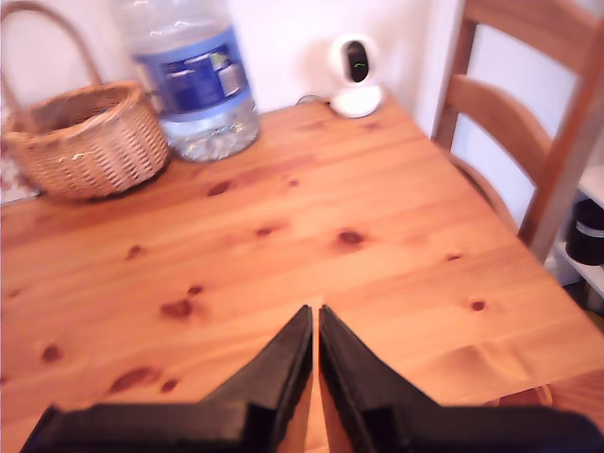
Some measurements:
distance from camera to the surface at (467, 240)	43.3 centimetres
nearer the camera, the surface at (178, 256) or the surface at (405, 106)	the surface at (178, 256)
distance the surface at (467, 240) to the surface at (477, 292)	6.9 centimetres
range the surface at (209, 70) to the surface at (405, 106)	38.3 centimetres
distance camera to the surface at (324, 267)	44.2 centimetres
proximity winner the surface at (477, 292) vs the surface at (75, 41)	the surface at (477, 292)
